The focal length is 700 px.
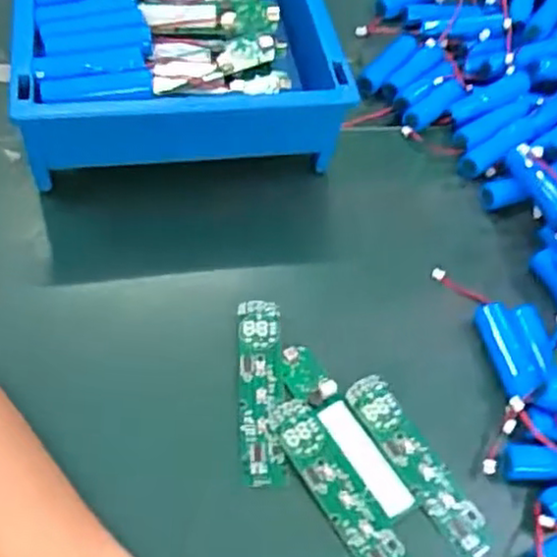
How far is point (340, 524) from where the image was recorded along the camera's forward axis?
1.257ft

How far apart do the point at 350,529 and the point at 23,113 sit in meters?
0.30

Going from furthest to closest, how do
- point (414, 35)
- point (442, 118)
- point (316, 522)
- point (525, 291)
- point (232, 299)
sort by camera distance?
1. point (414, 35)
2. point (442, 118)
3. point (525, 291)
4. point (232, 299)
5. point (316, 522)

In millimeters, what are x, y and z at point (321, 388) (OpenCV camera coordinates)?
(26, 66, 423)

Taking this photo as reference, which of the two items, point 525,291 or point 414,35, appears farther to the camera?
point 414,35

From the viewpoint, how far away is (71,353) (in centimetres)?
43.7

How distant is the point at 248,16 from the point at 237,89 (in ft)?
0.20

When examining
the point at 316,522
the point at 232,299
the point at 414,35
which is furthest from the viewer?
the point at 414,35

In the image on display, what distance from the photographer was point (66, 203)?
47.8 cm

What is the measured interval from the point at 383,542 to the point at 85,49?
33.9cm

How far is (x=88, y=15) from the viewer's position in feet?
1.49

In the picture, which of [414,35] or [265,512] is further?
[414,35]

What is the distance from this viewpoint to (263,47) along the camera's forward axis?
1.520 ft

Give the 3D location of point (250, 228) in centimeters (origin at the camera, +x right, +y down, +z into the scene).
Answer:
(-2.0, -3.5, 48.6)

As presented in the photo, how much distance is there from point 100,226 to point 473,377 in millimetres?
266

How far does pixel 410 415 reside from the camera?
1.387ft

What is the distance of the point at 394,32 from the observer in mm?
618

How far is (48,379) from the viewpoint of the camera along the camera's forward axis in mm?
427

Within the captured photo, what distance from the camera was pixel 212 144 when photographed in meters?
0.47

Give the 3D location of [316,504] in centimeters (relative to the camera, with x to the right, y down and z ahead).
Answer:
(2.1, 12.5, 38.7)

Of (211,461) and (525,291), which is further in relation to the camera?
(525,291)

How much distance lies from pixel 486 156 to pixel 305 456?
10.78 inches

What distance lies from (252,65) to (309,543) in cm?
29.8
